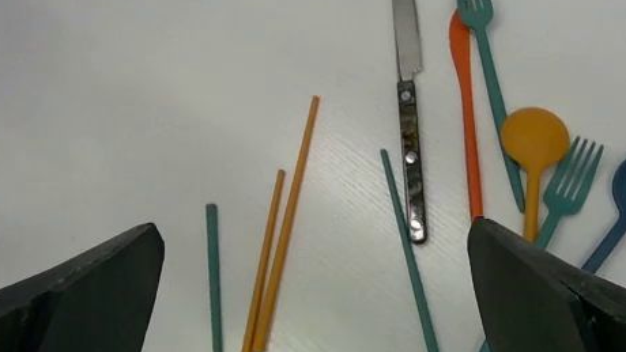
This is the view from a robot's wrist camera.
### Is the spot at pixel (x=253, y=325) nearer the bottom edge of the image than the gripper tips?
Yes

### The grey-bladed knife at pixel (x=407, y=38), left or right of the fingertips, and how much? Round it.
6 cm right

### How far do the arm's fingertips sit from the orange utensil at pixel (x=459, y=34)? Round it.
About 27 cm

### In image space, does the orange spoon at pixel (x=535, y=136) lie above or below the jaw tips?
Above

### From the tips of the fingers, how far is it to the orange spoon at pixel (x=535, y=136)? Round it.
About 23 cm

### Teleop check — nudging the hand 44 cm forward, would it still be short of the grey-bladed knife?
No

